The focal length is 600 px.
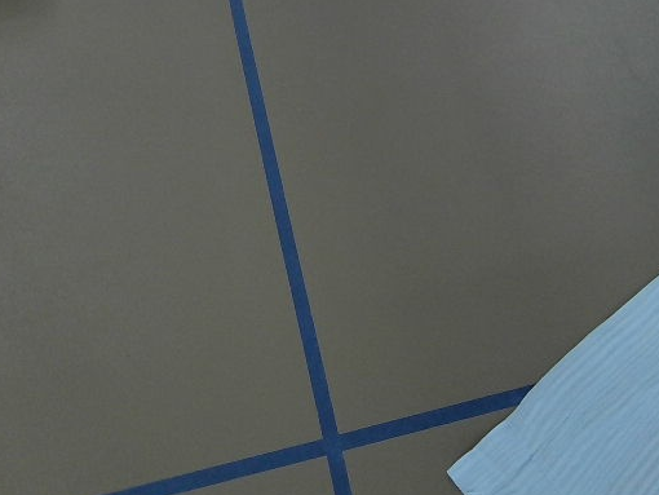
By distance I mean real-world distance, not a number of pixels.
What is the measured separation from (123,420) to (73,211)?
14.9 cm

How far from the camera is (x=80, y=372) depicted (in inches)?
15.64

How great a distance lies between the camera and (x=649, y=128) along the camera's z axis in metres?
0.421

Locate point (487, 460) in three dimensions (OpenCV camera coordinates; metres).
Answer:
(0.096, 0.129, 0.364)

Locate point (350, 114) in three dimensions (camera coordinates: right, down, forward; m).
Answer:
(0.016, -0.098, 0.438)

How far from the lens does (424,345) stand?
38.9 cm

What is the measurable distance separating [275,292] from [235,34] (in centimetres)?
20.6

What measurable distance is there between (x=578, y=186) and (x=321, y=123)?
0.188 metres

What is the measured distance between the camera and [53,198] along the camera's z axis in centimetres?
43.2

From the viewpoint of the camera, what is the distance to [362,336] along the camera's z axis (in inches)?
15.48

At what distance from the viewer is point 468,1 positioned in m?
0.459

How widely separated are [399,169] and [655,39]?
22.4 cm

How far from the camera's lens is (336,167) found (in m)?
0.427

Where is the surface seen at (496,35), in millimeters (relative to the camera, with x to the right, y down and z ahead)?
(128, -162, 449)

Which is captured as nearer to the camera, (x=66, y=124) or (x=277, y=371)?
(x=277, y=371)

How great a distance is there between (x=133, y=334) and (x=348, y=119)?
0.209 m

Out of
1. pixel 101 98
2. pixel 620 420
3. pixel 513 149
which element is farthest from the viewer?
pixel 101 98

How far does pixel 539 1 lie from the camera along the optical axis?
45.5 centimetres

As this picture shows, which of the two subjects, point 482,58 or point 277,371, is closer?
point 277,371

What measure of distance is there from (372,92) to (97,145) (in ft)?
0.669

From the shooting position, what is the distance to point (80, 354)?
40.0 cm

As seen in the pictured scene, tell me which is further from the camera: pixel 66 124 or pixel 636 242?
pixel 66 124

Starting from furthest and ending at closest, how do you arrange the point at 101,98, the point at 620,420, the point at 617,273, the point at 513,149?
1. the point at 101,98
2. the point at 513,149
3. the point at 617,273
4. the point at 620,420
